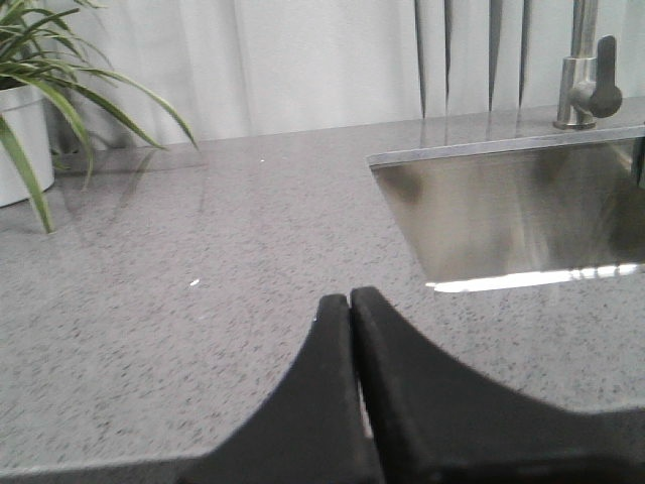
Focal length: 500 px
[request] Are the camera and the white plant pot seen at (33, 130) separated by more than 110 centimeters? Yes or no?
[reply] No
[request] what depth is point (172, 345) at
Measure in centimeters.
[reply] That's 30.0 centimeters.
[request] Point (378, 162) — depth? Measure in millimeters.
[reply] About 635 millimeters.
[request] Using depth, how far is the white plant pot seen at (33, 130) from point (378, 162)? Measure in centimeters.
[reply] About 40.9 centimeters apart.
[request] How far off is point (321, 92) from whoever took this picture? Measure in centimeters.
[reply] It's about 76.8 centimeters away.
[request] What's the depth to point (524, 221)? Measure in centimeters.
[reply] Roughly 63.3 centimeters.
